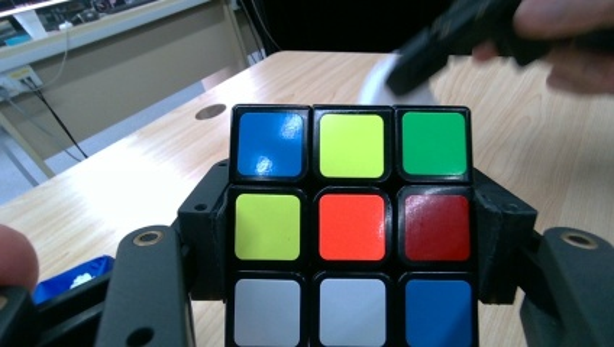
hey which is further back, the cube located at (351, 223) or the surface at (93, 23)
the surface at (93, 23)
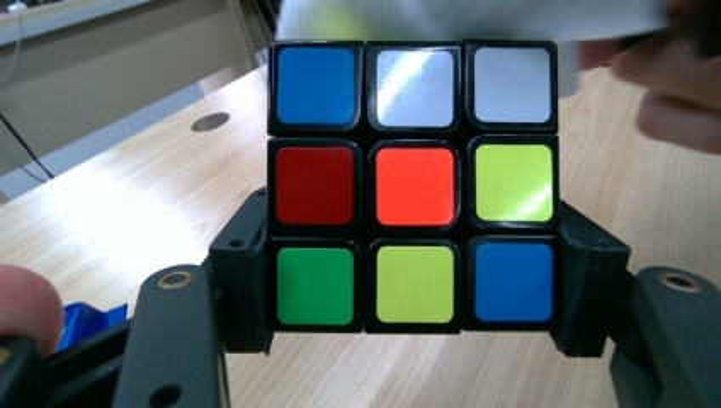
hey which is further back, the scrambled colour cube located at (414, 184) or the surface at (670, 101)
the surface at (670, 101)
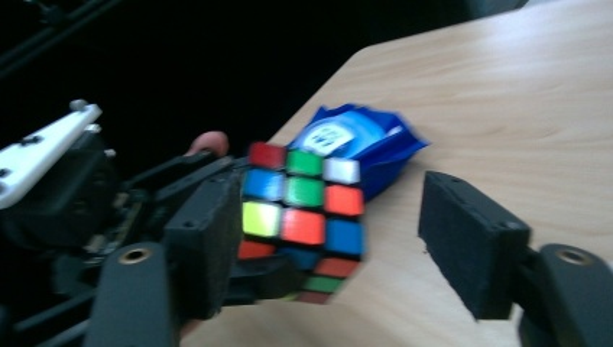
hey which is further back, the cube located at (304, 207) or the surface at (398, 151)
the surface at (398, 151)
